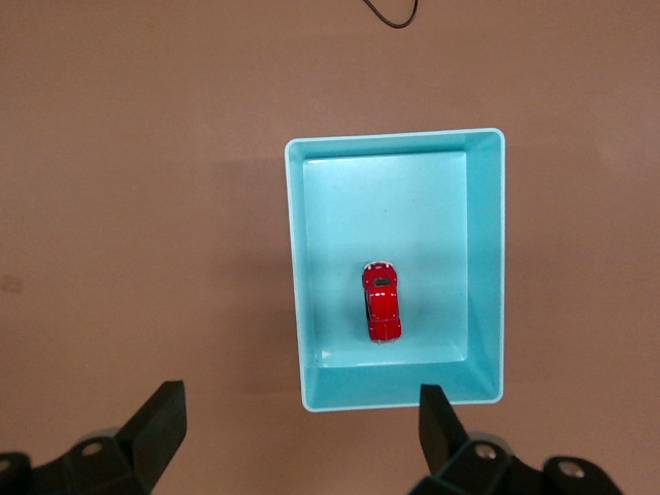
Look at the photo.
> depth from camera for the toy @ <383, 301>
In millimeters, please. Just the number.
517
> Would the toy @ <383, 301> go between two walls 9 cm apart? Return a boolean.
true
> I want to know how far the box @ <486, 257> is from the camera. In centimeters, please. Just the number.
50
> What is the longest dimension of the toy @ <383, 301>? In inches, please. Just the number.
4
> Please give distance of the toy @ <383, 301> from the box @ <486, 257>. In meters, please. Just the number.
0.14
